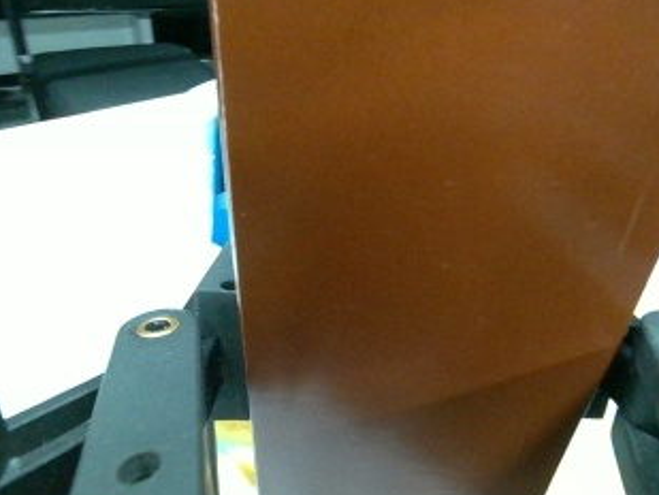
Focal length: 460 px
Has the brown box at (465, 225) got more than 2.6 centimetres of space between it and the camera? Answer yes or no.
Yes.
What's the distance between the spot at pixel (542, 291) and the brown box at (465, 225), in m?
0.016 metres.
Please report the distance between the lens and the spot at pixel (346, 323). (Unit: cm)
6.7 centimetres.
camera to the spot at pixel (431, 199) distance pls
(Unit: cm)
5.6 centimetres.
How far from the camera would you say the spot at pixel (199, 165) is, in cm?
40.4 centimetres.
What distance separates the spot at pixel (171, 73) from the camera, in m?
1.133 metres.
